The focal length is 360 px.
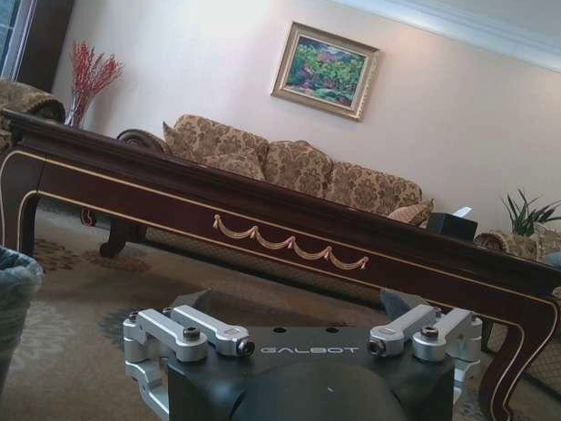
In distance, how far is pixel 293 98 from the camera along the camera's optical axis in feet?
10.100

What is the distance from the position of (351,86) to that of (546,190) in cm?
196.8

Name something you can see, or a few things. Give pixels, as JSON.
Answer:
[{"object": "clear liner", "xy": [7, 295]}]

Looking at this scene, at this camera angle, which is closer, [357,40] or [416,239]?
[416,239]

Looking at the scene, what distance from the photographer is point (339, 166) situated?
9.353 ft

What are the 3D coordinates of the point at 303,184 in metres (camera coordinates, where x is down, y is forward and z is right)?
(-0.201, 2.775, 0.180)

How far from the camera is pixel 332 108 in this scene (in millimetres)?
3091

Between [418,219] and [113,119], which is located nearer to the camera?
[418,219]

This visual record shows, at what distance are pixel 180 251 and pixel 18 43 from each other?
6.595 ft

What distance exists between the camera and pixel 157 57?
3023 mm

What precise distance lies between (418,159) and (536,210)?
1.031 meters

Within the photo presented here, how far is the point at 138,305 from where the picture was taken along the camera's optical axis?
1.207 m

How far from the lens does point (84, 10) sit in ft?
9.796

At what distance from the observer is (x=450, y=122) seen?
10.256 ft

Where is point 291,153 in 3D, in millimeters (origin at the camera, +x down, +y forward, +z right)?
(-448, 2820, 89)

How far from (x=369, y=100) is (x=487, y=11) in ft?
4.020

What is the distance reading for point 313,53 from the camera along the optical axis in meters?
3.072
